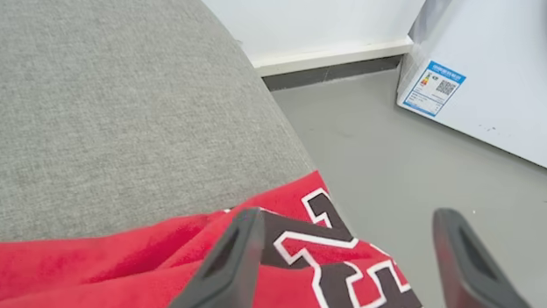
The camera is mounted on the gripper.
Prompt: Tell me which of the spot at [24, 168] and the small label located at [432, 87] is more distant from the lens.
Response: small label located at [432, 87]

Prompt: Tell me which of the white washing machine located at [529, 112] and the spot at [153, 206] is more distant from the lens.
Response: white washing machine located at [529, 112]

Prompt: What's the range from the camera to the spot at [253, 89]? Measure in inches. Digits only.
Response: 10.9

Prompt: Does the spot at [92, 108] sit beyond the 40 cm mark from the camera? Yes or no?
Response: No

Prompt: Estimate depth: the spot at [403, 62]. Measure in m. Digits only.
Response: 0.827

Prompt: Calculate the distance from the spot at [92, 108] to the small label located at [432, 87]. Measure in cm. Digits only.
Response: 63.9

